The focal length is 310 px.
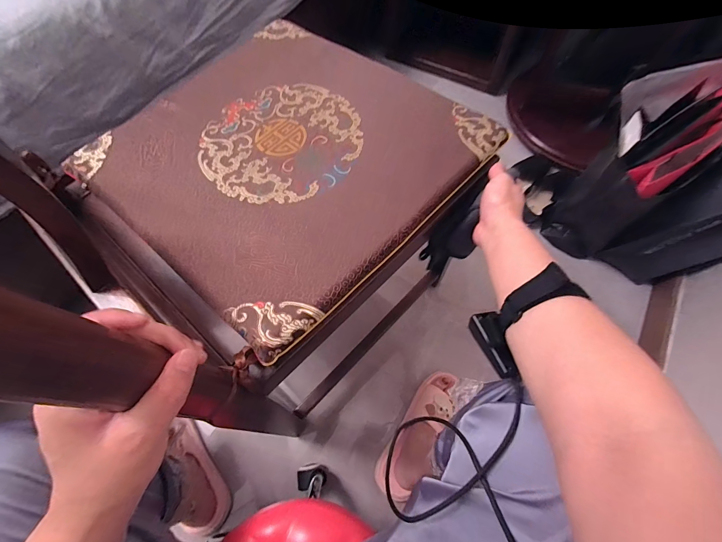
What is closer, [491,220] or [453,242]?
[491,220]

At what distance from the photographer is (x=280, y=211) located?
383 millimetres

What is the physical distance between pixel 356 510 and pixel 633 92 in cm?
105.8

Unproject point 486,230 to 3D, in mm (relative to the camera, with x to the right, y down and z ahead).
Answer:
(148, -48, 368)

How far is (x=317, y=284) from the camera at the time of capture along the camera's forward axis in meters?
0.336

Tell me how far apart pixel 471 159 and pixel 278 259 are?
283 millimetres

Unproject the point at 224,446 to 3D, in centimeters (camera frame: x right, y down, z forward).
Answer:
(-29.9, 38.2, 67.9)

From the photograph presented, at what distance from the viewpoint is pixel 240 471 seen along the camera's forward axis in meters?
0.670

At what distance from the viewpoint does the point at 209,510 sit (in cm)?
60.1

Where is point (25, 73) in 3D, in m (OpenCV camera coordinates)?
(-0.558, -0.329, 0.516)

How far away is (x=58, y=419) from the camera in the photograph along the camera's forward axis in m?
0.173

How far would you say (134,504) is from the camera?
0.675ft

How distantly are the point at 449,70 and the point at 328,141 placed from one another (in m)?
1.065

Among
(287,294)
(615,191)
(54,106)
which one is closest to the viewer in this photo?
(287,294)

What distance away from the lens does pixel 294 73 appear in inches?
21.69

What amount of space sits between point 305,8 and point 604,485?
3.832 feet

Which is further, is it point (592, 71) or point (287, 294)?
point (592, 71)

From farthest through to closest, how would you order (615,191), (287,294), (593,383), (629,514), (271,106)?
(615,191), (271,106), (287,294), (593,383), (629,514)

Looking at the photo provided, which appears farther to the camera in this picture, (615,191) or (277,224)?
(615,191)

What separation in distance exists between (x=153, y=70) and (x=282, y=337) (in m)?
0.694

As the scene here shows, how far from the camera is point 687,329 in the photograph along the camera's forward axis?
26.53 inches

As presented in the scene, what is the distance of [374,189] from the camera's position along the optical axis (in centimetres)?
39.7

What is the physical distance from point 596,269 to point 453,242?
0.674m
